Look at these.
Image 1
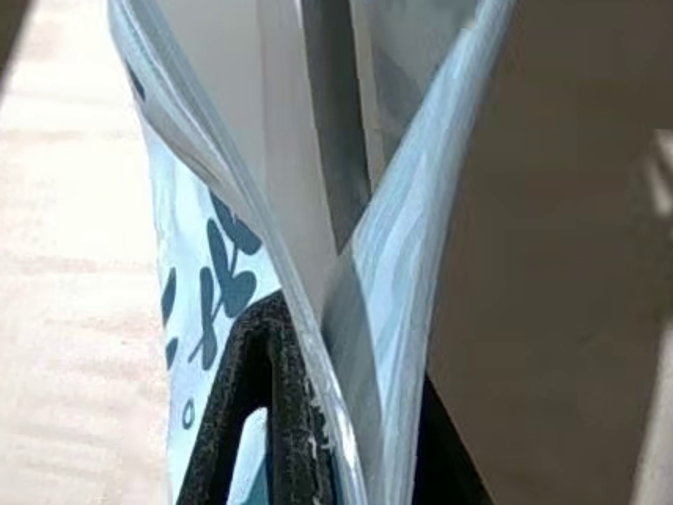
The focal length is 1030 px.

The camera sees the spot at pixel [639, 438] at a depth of 22.7 cm.
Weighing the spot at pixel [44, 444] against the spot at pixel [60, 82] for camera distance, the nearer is the spot at pixel [44, 444].
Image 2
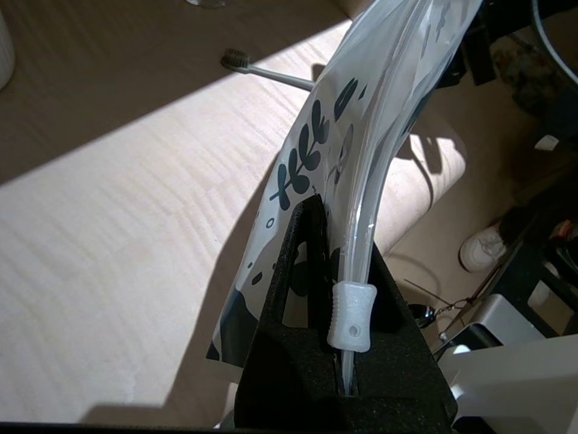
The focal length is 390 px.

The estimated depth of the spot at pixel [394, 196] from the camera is 35.3 cm.
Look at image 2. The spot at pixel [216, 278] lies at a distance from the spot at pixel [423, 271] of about 114.9 cm.
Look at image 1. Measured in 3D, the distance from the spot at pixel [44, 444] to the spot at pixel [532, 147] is 14.3 cm.
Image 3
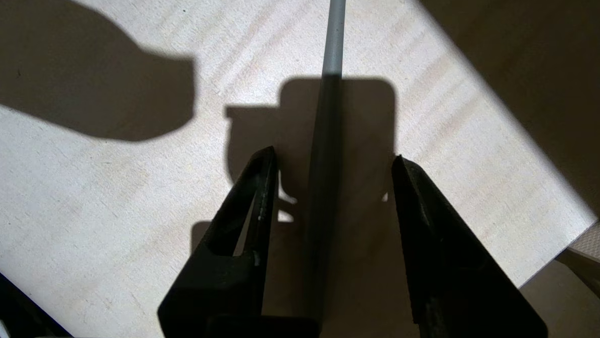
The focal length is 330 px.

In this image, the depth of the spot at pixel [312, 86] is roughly 11.7 cm.
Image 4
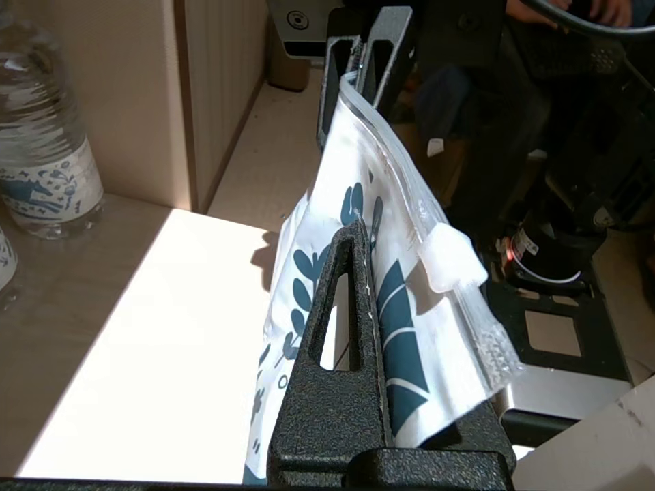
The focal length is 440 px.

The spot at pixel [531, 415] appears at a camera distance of 42.4 cm.
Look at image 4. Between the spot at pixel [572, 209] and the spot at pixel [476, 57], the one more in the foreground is the spot at pixel [476, 57].
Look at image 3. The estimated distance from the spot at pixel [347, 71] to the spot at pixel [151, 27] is 7.0 cm.
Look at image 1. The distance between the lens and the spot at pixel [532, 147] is 25.0 cm.
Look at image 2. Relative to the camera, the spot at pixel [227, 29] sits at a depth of 36.7 cm.
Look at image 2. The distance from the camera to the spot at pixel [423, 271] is 129.9 cm.
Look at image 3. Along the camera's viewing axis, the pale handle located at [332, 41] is 11.5 cm out.
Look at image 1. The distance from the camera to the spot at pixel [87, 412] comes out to 25.8 cm.
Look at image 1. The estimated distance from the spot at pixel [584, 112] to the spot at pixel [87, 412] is 14.2 cm.
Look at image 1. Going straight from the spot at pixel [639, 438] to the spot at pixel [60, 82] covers 18.6 cm.
